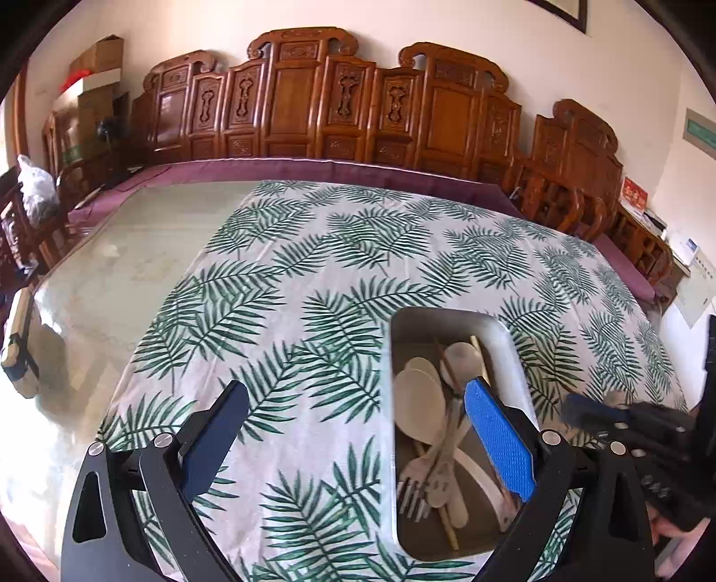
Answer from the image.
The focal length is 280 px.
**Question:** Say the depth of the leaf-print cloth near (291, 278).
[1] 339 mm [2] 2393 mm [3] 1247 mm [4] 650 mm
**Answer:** 1

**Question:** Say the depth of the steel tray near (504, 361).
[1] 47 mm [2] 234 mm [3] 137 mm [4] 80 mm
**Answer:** 2

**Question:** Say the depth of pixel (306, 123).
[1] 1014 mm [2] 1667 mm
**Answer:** 1

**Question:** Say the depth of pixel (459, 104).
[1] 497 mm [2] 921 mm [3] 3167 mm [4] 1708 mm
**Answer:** 2

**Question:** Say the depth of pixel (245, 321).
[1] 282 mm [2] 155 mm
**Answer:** 1

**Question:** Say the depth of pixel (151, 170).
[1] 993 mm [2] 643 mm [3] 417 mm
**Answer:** 1

